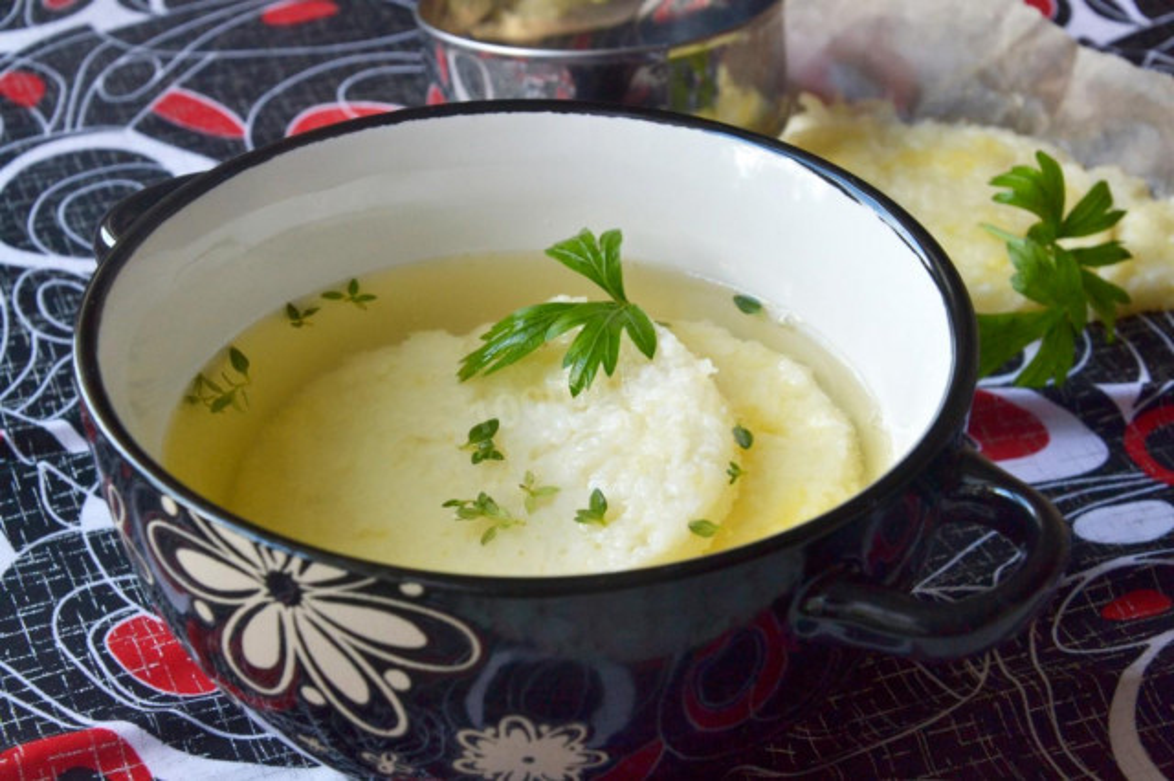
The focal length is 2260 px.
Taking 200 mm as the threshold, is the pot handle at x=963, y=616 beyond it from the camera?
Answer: Yes.
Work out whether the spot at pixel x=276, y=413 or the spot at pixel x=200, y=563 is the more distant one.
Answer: spot at pixel x=276, y=413
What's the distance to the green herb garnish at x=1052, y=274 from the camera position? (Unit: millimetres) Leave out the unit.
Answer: 546
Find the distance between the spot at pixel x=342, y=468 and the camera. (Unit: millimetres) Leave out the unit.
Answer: 443
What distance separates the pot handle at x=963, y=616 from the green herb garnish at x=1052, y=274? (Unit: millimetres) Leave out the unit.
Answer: 192
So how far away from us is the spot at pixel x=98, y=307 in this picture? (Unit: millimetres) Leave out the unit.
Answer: 414
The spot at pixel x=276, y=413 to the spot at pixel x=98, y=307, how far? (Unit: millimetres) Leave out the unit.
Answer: 69
